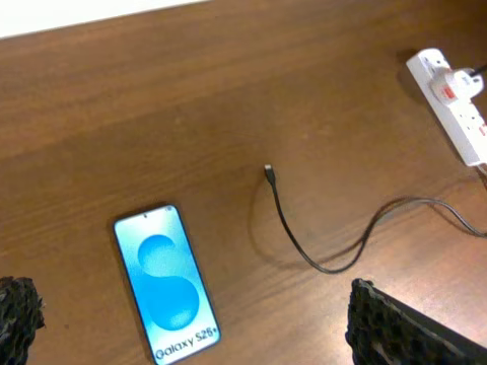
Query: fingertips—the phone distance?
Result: ~27.4 centimeters
